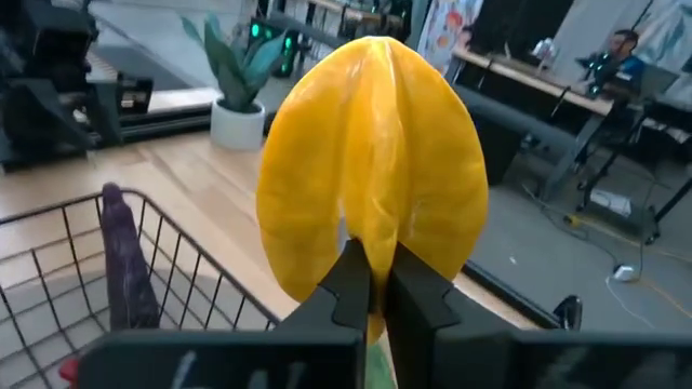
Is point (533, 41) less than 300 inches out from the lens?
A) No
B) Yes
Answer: B) Yes
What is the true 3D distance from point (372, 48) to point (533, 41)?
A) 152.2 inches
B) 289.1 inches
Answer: A) 152.2 inches
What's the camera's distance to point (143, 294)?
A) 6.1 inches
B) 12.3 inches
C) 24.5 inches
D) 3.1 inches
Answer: B) 12.3 inches
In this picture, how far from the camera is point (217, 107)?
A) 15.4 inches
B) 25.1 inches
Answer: B) 25.1 inches
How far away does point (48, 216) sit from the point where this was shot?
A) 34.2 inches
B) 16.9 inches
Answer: B) 16.9 inches
